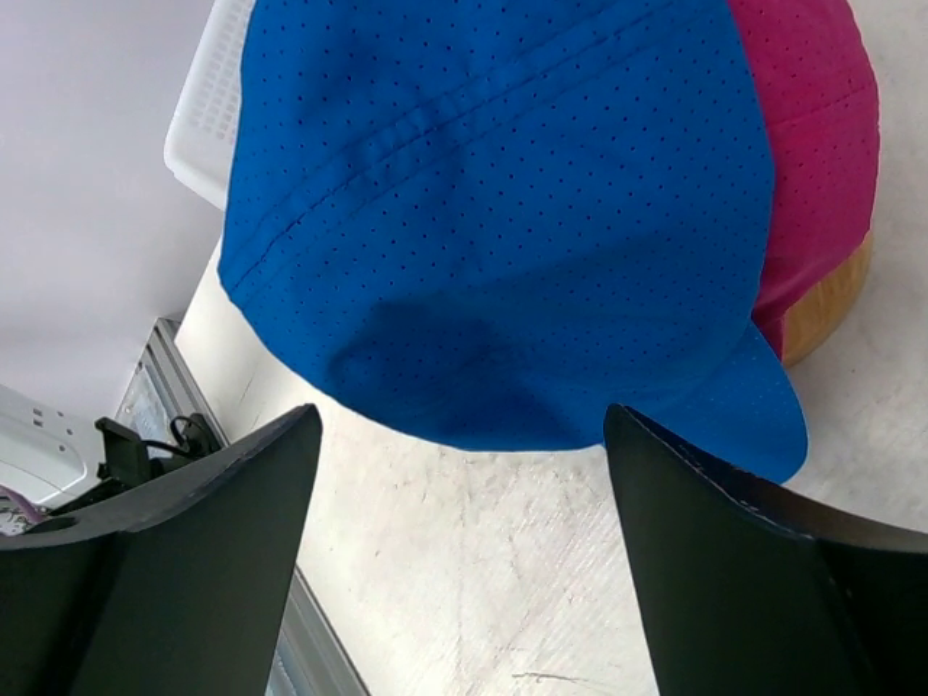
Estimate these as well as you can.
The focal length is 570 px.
Which way, right or left in the camera's view, would the round tan wooden disc at (822, 308) move if kicked on the side turned away from the blue hat at (498, 224)? Left.
Rotate the picture so its left edge becomes the top. Is the blue hat at (498, 224) now above or below the round tan wooden disc at (822, 308)? Above.
Comparing closeness to the camera, which of these claims is a mistake: the blue hat at (498, 224) is nearer or the round tan wooden disc at (822, 308) is nearer? The round tan wooden disc is nearer.
